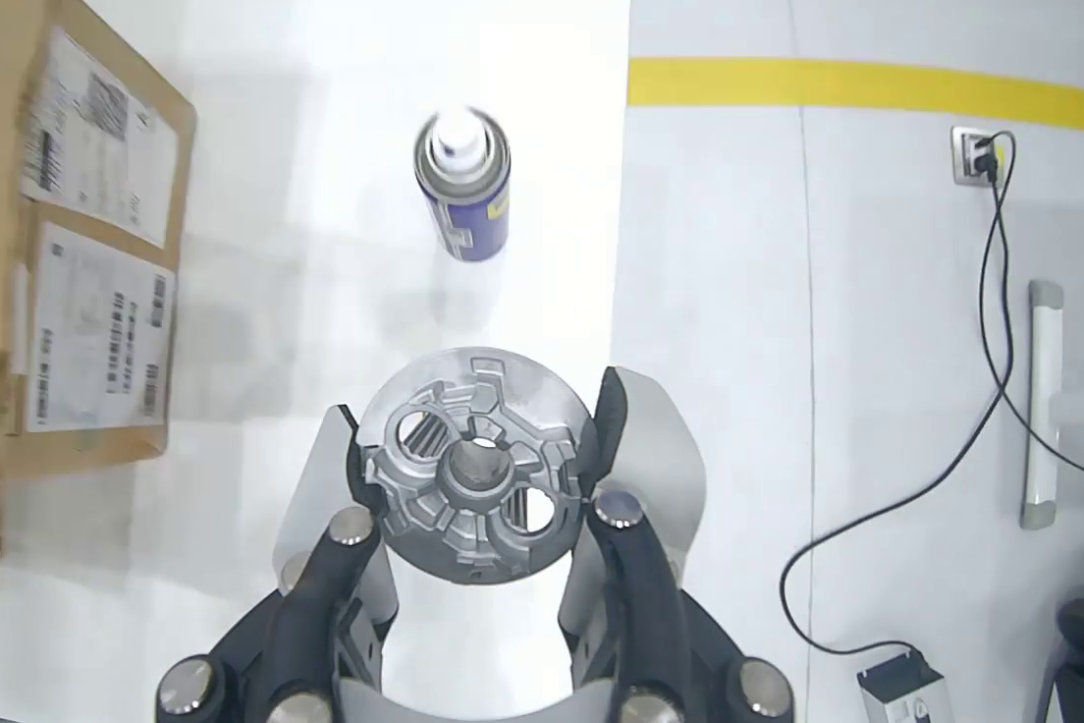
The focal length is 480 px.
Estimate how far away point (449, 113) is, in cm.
19.0
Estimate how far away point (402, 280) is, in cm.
30.8
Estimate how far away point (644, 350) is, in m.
0.86
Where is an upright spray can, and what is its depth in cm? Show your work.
Position in the image: (464, 187)
Opposite edges: (418, 183), (509, 183)
Size in the image = 509 - 418 = 91 px
Real size ≈ 4.1 cm
Distance from the camera = focal length × real size / size in the image = 480 × 4.1 / 91 = 21.6 cm
